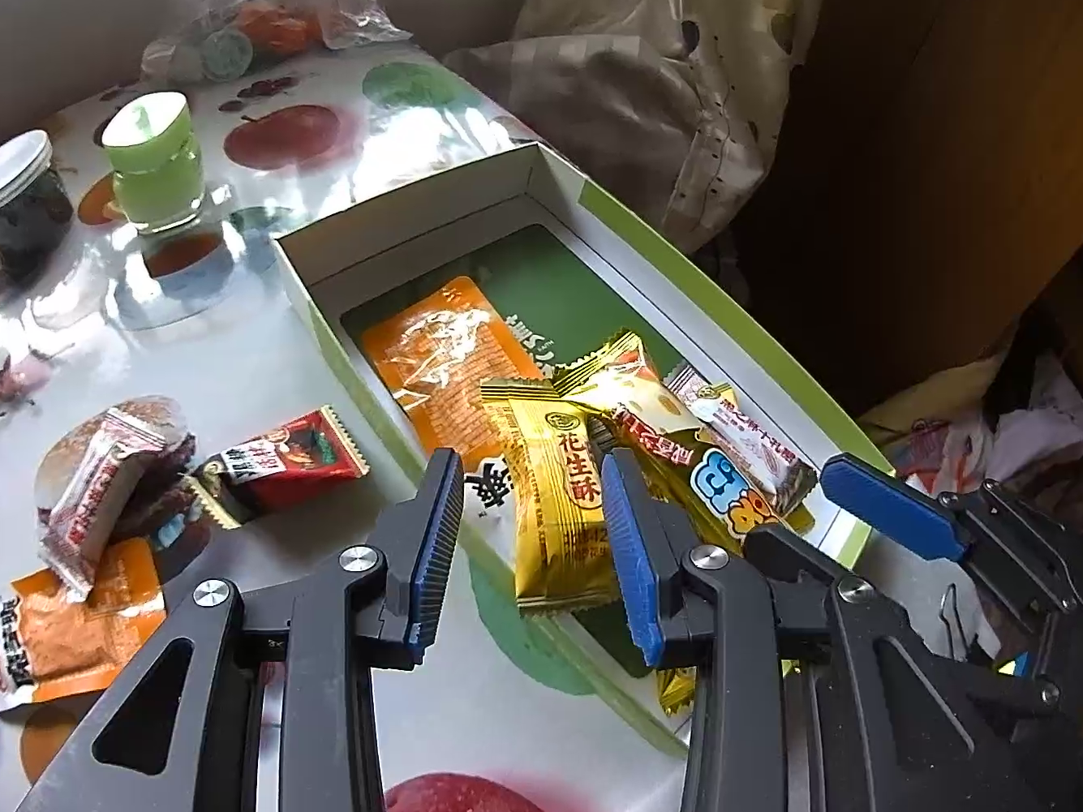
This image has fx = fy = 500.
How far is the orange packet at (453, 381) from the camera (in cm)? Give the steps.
True span ~ 5.2 cm
Edges: (405, 412), (518, 341)
Span in the image = sqrt((518 - 405)**2 + (412 - 341)**2) = 133 px
Depth = focal length * true span / span in the image = 500 * 5.2 / 133 = 19.5 cm
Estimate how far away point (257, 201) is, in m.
0.247
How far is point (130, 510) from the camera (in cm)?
13.7
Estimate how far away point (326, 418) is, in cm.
18.1
